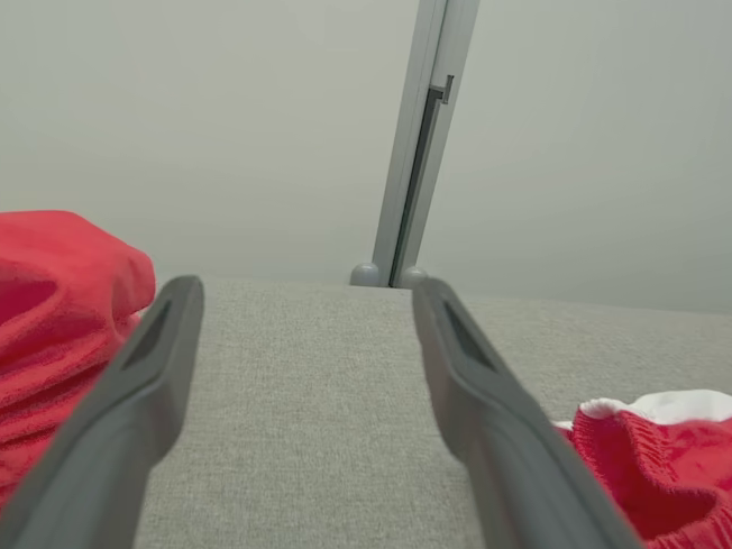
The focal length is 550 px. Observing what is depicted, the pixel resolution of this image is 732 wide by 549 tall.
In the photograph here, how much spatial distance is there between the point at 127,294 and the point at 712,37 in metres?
0.74

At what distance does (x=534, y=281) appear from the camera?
32.33 inches

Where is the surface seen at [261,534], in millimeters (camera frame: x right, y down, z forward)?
(-44, 110, 233)

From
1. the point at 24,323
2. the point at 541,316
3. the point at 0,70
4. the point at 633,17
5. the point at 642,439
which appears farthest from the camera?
the point at 633,17

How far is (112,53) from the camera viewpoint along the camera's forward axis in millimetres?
605

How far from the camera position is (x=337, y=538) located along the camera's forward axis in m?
0.24

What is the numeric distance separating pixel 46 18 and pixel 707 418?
697 millimetres

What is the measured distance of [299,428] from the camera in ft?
0.95

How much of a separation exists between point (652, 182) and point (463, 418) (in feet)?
2.59

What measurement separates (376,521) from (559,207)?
0.61m

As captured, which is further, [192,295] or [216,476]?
[216,476]

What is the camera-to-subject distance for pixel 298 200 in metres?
0.72

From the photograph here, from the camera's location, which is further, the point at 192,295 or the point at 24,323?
the point at 24,323

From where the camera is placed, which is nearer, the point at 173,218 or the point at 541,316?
the point at 541,316

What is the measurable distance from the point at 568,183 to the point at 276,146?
389mm

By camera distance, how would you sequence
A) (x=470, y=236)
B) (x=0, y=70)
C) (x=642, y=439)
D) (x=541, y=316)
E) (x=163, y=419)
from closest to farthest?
(x=163, y=419), (x=642, y=439), (x=541, y=316), (x=0, y=70), (x=470, y=236)

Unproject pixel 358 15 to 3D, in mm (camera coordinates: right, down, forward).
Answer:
(-8, -294, 619)

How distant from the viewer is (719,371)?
410mm

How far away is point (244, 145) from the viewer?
2.209ft

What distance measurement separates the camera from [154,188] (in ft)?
2.25

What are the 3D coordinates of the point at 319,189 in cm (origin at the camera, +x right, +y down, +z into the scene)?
(-6.0, -10.9, 71.1)

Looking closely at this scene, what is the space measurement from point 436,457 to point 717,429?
0.418ft

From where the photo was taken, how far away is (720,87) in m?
0.71
